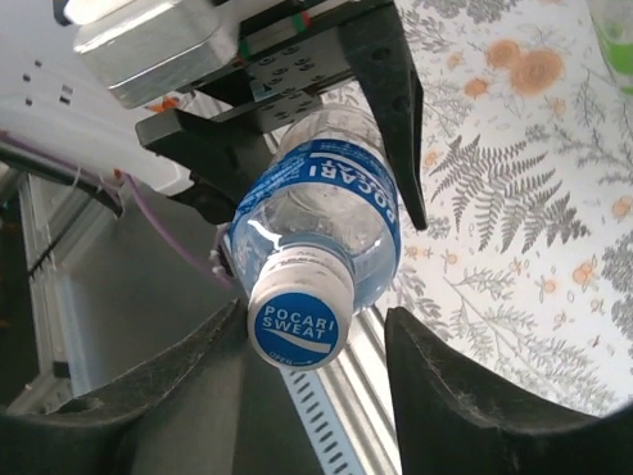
The camera sees the white cap at 294,315 at a depth of 143 mm.
The z-distance from the camera to the point at 408,392 is 105 mm.
The photo places the point at 551,389 at a depth of 384 mm.
As the crow flies, the white cap at 294,315 to the point at 524,167 is 367 mm.
Given the point at 524,167 and the point at 225,415, the farther one from the lens is the point at 524,167.
